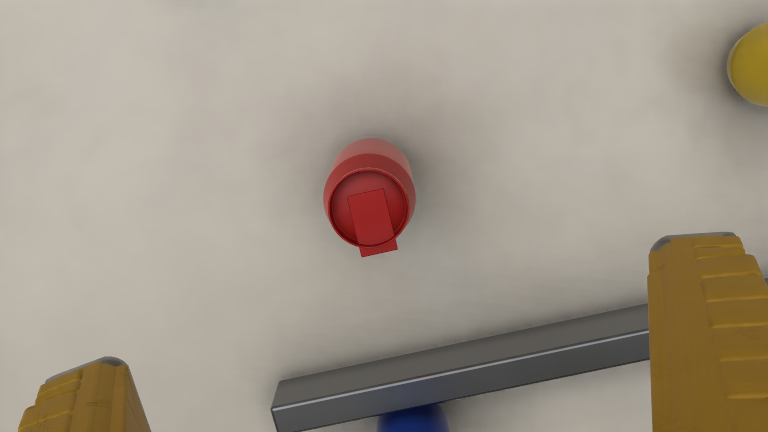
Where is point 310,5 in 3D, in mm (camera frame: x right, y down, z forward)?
(-32, -92, 304)

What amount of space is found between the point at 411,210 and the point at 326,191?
0.03 m

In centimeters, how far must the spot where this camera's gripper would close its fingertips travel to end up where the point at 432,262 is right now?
16.9

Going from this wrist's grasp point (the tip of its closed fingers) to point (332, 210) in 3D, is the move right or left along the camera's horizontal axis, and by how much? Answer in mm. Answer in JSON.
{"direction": "left", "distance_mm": 21}

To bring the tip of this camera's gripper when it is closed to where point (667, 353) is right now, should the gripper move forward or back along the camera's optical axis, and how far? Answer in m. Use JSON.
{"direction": "back", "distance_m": 0.055}

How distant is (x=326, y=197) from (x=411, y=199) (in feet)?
0.10

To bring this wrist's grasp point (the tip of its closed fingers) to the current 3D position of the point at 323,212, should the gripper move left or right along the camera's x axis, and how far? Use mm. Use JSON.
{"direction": "left", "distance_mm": 31}

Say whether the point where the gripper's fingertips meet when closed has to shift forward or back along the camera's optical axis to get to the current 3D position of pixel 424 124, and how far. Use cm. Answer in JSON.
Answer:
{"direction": "forward", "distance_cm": 15.1}

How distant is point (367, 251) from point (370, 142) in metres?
0.06

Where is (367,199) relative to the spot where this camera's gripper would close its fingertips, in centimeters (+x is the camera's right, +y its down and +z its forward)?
(-0.8, -3.8, 8.8)

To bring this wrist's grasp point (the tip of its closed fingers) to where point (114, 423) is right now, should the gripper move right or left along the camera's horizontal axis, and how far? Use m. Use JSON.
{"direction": "left", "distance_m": 0.054}

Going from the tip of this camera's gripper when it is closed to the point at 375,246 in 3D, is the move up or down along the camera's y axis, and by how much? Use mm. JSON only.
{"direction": "up", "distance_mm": 21}

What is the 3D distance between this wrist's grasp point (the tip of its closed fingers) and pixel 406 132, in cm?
16.8

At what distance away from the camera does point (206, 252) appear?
331mm

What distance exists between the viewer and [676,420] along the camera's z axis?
0.305 feet

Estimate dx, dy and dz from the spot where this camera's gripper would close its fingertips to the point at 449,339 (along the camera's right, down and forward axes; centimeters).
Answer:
(3.0, 2.9, 17.7)

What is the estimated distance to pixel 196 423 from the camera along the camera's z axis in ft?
1.16

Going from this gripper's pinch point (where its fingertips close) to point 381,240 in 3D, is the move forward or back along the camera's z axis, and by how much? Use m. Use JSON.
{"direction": "forward", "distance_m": 0.092}

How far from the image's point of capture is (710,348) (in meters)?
0.10

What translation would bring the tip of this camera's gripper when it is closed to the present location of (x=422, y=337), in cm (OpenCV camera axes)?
(1.7, 2.8, 17.7)
